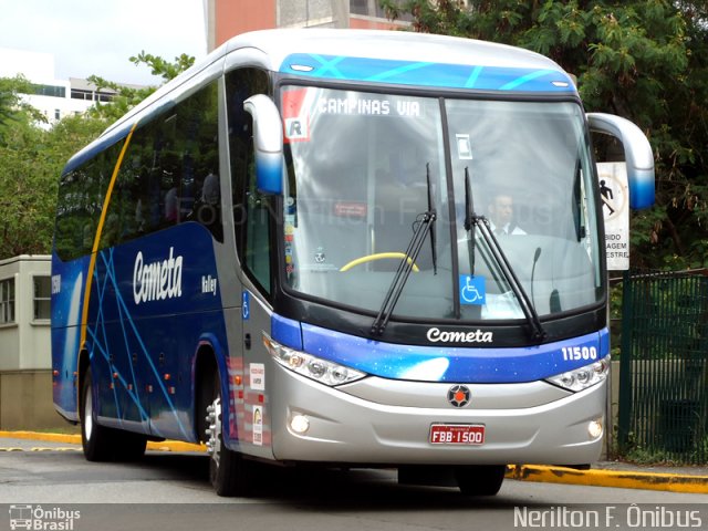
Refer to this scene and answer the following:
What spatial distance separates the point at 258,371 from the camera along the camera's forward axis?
446 inches

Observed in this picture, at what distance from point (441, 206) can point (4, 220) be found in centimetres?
3677

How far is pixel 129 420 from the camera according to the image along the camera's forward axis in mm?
16172

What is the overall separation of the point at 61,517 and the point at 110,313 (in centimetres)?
639

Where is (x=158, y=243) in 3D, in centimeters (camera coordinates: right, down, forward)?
(-192, -21, 1485)

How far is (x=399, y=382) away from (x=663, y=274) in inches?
219

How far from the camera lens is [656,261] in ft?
81.6

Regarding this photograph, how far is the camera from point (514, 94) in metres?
11.8

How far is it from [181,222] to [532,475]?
14.0 feet

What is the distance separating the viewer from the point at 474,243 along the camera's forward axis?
11203 mm

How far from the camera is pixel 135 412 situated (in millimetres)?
15945

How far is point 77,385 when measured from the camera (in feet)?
62.6

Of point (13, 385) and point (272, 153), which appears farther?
point (13, 385)

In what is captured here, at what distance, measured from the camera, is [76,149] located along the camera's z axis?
5688cm

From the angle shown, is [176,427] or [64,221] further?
[64,221]

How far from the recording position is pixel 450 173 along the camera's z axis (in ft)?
37.3

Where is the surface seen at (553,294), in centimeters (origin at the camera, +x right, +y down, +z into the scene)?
(149, 22, 1130)

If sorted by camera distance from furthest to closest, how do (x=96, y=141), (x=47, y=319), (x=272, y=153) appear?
(x=47, y=319)
(x=96, y=141)
(x=272, y=153)

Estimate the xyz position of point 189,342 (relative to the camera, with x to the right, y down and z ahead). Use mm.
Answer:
(-1467, 687, 13516)

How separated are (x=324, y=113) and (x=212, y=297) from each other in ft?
7.23

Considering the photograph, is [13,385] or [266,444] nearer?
[266,444]

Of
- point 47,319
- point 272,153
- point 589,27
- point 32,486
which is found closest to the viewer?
point 272,153

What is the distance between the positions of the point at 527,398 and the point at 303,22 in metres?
29.6
